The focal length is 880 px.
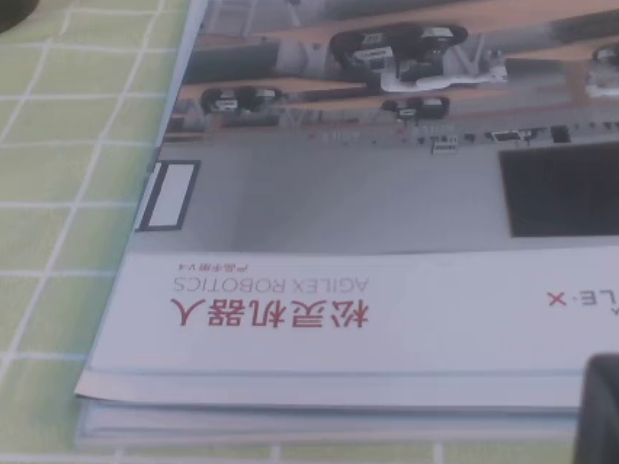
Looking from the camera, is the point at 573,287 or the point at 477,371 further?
the point at 573,287

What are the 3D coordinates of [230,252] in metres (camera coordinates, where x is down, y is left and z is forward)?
(0.007, 0.028, 0.307)

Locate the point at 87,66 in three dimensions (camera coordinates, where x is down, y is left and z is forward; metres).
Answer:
(-0.081, 0.108, 0.433)

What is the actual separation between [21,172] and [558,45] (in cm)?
23.8

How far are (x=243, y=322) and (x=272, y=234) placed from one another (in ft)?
0.137

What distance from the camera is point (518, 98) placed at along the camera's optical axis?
364 millimetres

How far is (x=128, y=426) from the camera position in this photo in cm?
26.3

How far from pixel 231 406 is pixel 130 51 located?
9.32 inches

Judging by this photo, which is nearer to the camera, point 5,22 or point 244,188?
point 244,188

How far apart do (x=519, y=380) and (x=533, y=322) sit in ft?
0.074

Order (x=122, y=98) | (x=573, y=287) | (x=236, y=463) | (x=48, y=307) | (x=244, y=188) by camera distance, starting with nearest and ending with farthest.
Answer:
(x=236, y=463) < (x=573, y=287) < (x=48, y=307) < (x=244, y=188) < (x=122, y=98)

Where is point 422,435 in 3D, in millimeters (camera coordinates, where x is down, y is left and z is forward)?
(60, -33, 255)

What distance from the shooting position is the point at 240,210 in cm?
32.4

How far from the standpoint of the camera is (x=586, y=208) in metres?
0.310

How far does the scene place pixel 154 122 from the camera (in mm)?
391

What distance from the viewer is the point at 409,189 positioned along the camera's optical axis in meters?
0.327

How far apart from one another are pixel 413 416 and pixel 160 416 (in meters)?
0.076

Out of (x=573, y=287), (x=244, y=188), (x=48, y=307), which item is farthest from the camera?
(x=244, y=188)

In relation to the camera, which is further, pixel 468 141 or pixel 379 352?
pixel 468 141

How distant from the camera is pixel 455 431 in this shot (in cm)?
25.5

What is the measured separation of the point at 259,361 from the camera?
272 mm

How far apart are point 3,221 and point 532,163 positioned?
20.6 cm

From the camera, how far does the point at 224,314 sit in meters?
0.286
